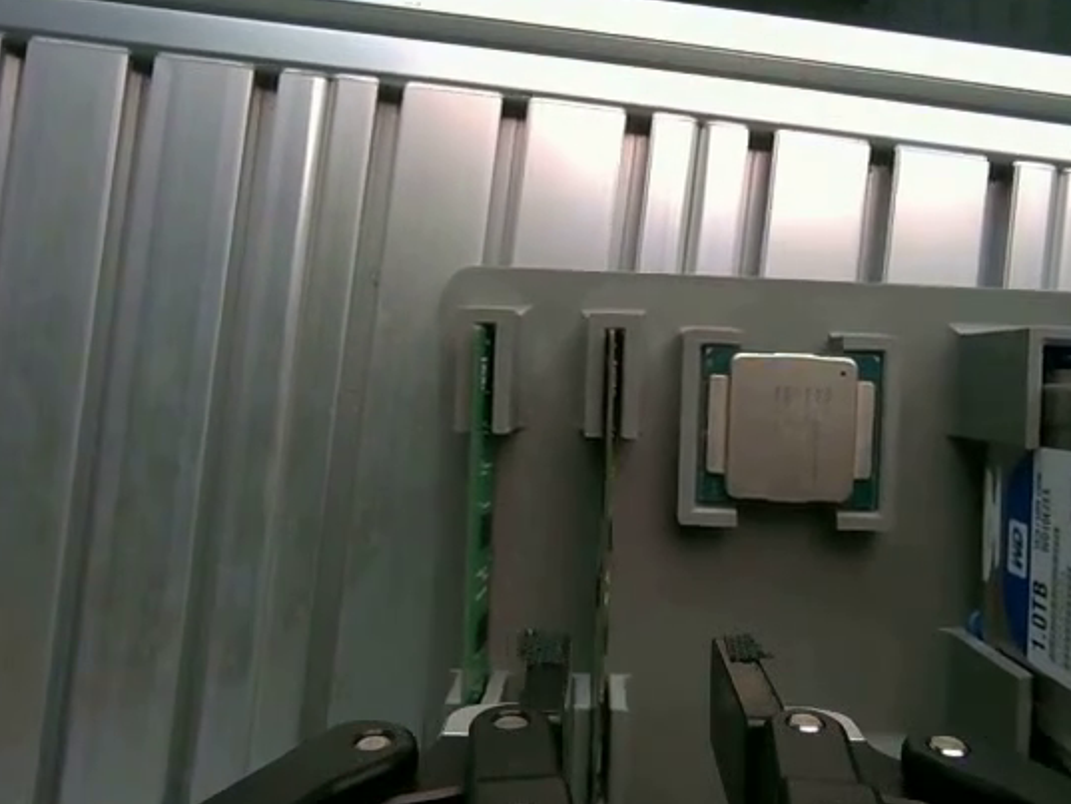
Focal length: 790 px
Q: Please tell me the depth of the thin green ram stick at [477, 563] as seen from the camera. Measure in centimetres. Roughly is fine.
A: Somewhere near 22 centimetres.
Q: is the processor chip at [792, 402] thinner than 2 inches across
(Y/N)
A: Y
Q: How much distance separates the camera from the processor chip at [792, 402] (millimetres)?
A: 229 millimetres, roughly.
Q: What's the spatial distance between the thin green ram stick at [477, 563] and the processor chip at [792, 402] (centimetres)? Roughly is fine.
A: ~10 centimetres
